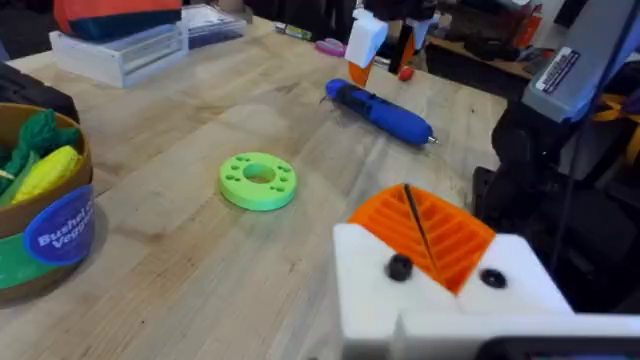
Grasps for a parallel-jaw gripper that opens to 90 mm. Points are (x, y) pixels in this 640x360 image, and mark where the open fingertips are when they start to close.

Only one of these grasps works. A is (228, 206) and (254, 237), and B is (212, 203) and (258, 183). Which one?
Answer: B

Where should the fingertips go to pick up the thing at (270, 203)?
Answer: [[229, 218], [259, 180]]

